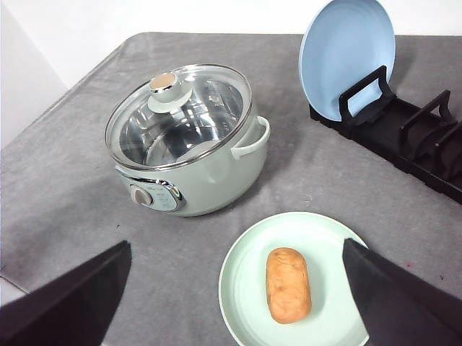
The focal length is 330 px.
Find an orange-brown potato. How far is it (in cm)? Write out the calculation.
Position in the image: (288, 285)
Endpoints: (283, 247), (291, 322)
Size in the image = √((291 − 283)² + (322 − 247)²) = 75 px
Real size ≈ 8.5 cm
Distance = focal length × real size ÷ size in the image = 330 × 8.5 ÷ 75 = 37.4 cm
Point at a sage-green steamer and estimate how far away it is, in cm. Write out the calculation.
Position in the image: (216, 180)
Endpoints: (120, 176), (255, 108)
Size in the image = √((255 − 120)² + (176 − 108)²) = 151 px
Real size ≈ 21.9 cm
Distance = focal length × real size ÷ size in the image = 330 × 21.9 ÷ 151 = 47.9 cm
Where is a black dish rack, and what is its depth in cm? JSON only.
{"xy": [404, 138], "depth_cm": 48.3}
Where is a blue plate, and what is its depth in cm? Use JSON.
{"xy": [346, 58], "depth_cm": 56.1}
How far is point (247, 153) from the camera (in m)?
0.453
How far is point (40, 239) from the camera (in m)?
0.593
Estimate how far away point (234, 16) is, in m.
0.889
